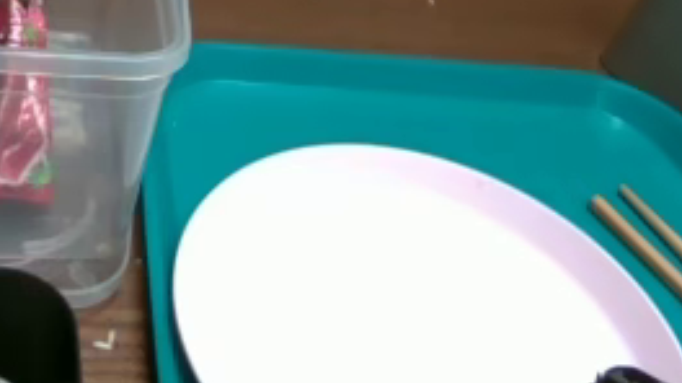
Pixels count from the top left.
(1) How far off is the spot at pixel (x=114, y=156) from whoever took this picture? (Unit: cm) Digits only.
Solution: 26.4
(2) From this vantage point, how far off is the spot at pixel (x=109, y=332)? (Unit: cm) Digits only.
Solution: 29.5
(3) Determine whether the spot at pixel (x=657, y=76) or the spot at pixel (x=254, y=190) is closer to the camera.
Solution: spot at pixel (x=254, y=190)
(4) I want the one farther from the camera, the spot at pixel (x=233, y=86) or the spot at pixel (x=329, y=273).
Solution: spot at pixel (x=233, y=86)
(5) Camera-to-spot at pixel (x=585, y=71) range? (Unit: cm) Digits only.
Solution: 50.2
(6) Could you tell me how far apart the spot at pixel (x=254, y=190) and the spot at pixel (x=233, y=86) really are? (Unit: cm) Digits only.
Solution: 10.4
